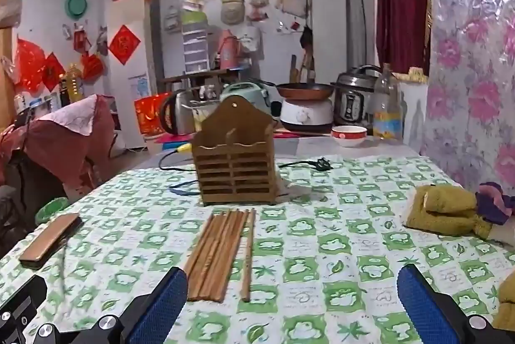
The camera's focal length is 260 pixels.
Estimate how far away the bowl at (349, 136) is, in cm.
89.1
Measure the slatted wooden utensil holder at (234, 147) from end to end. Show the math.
Physical size ≈ 20.1 cm
Edges: (230, 96), (235, 202)
Size in pixels = √((235 − 230)² + (202 − 96)²) = 106 px
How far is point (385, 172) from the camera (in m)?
0.595
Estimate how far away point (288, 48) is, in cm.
226.1
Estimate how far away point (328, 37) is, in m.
2.037
